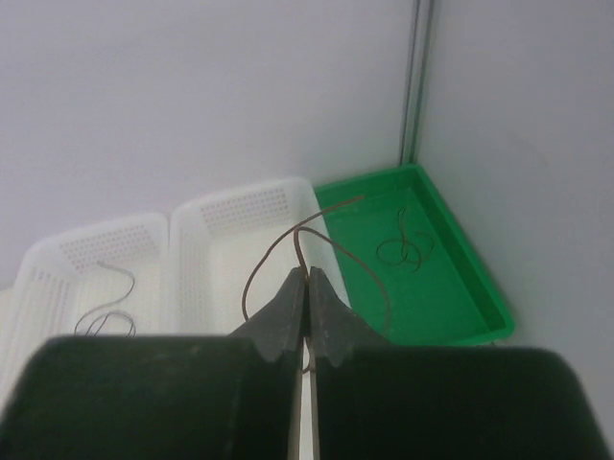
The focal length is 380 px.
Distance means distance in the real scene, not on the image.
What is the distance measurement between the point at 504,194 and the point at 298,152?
36.3cm

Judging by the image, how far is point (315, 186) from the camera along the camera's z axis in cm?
79.7

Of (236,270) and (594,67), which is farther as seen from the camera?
(236,270)

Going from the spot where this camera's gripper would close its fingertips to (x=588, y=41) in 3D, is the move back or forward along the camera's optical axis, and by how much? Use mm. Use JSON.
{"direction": "forward", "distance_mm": 200}

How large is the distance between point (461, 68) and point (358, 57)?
16.0 cm

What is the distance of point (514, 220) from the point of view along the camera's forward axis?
1.719ft

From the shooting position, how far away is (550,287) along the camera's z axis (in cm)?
49.0

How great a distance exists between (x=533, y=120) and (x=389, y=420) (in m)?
0.501

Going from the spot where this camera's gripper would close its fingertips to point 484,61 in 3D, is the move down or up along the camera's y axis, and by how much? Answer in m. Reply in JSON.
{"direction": "up", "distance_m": 0.238}

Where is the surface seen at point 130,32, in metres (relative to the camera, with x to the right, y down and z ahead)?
(-0.233, -0.257, 0.486)

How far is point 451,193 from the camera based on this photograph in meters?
0.685

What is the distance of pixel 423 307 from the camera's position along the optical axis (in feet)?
2.169

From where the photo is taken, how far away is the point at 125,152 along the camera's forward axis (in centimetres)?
61.3

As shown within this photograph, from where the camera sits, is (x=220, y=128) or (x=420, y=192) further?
(x=420, y=192)

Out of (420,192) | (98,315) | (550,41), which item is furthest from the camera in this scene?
(420,192)

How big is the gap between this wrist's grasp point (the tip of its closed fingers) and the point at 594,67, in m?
0.373

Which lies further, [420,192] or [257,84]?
[420,192]

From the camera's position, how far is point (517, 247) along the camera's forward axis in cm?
53.6

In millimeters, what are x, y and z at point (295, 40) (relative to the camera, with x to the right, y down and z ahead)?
(-23, -279, 553)

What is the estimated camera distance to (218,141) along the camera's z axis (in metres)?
0.648

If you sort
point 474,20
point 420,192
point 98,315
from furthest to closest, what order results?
1. point 420,192
2. point 98,315
3. point 474,20

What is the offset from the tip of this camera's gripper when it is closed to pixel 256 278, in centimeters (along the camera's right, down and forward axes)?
(-10.2, 7.5, 57.6)

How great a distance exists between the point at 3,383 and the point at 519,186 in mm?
783

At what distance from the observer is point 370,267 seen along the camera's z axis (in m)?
0.721

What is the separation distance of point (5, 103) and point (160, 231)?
0.295 meters

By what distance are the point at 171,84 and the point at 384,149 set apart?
1.397 ft

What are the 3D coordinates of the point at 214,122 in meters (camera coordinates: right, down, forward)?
(-0.157, -0.177, 0.616)
